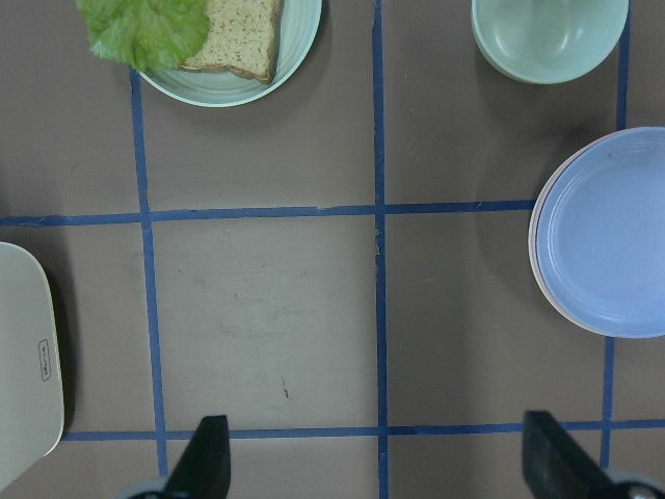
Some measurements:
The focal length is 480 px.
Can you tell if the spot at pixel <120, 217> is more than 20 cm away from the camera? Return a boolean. True
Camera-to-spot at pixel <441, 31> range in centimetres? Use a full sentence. The z-distance from the camera to the spot at pixel <441, 31> is 47.2 cm.
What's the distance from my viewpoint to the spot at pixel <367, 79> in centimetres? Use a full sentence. The z-distance from the camera to the spot at pixel <367, 79> is 47.9 cm.
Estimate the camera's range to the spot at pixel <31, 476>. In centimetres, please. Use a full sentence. From the lens, the spot at pixel <31, 476> is about 53.6 cm away.
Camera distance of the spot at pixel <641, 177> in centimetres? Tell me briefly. The depth of the spot at pixel <641, 177> is 47.5 cm.
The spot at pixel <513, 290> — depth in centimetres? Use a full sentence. From the lens, the spot at pixel <513, 290> is about 50.3 cm away.
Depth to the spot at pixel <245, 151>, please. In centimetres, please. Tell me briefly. The depth of the spot at pixel <245, 151> is 48.9 cm.
